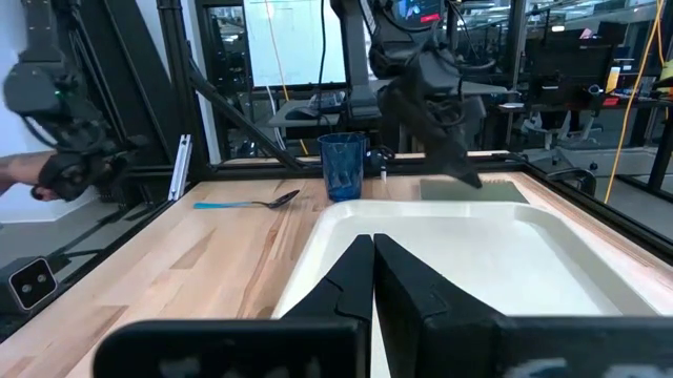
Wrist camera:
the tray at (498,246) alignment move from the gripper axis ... 19.8 cm right; 17.5 cm down
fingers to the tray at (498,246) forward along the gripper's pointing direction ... 30.7 cm
